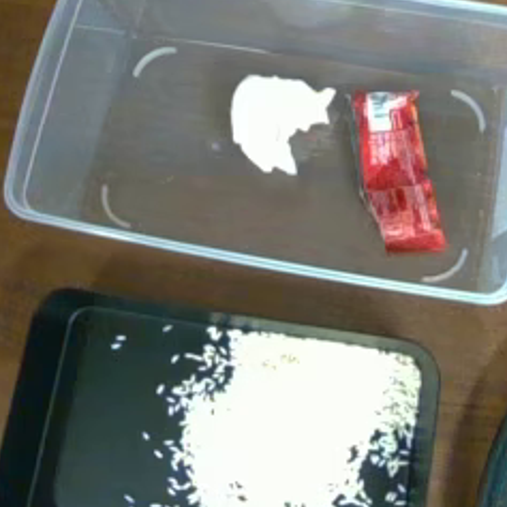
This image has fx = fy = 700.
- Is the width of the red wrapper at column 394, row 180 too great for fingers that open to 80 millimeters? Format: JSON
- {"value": false}
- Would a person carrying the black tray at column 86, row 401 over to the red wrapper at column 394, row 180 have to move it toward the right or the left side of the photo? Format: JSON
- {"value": "right"}
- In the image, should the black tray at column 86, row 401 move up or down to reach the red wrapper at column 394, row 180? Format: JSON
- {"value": "up"}
